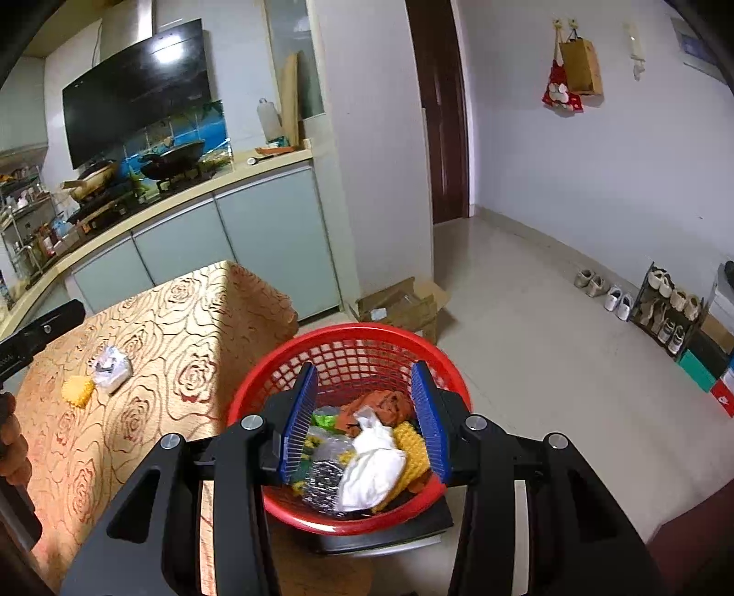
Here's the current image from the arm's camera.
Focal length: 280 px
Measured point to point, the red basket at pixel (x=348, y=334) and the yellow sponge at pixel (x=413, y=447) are 0.134 meters apart.
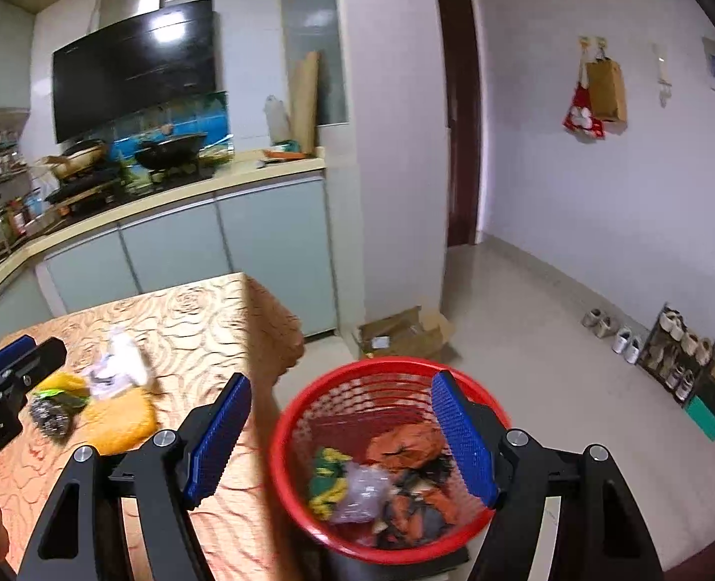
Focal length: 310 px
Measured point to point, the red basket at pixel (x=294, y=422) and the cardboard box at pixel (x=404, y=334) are 0.848 meters apart.
